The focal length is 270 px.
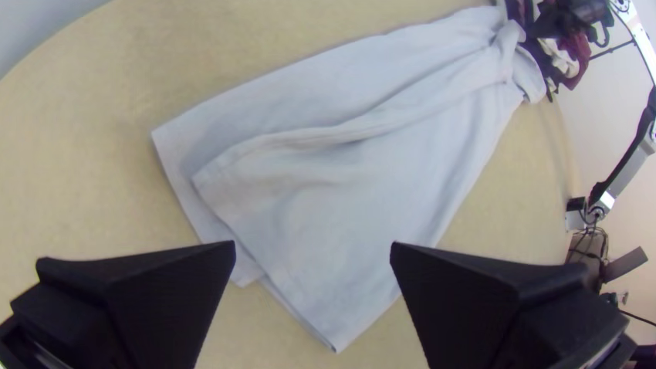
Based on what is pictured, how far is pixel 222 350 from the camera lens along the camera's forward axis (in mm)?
162

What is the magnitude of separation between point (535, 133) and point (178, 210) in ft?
1.97

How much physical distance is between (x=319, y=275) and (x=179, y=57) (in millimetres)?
213

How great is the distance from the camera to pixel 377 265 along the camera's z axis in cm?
22.2

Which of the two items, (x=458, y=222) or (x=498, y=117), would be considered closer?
(x=458, y=222)

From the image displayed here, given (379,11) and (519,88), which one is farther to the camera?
(519,88)

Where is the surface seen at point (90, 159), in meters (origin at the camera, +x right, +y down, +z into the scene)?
(-0.177, -0.018, 0.140)

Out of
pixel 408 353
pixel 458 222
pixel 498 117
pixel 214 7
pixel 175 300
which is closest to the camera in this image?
pixel 175 300

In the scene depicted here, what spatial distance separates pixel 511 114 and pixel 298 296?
0.44 m

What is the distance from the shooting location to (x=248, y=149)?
0.16 m

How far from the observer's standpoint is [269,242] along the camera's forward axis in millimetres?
182

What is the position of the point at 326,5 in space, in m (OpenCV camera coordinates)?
(0.001, -0.196, 0.244)

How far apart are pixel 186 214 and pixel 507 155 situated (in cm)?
42.2

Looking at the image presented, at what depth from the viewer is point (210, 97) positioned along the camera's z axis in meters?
0.18

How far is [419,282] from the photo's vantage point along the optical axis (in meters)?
0.08

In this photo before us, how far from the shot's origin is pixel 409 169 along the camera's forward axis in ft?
0.82

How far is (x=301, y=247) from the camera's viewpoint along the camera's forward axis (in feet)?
0.65

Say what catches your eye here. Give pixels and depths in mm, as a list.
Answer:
- shirt [330,192]: 211 mm
